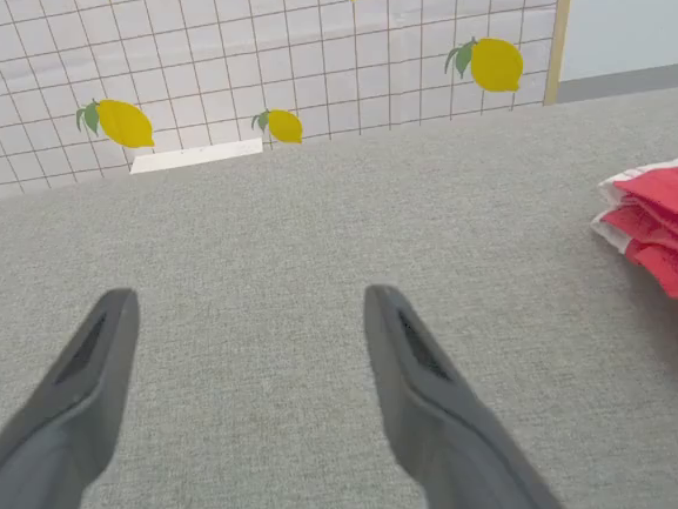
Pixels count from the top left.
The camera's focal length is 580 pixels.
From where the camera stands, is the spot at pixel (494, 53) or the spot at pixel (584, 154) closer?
spot at pixel (584, 154)
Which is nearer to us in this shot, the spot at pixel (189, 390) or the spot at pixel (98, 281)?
spot at pixel (189, 390)
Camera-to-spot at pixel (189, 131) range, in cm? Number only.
91.7
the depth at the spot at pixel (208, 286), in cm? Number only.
29.8
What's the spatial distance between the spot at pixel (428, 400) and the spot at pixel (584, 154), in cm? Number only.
33.5
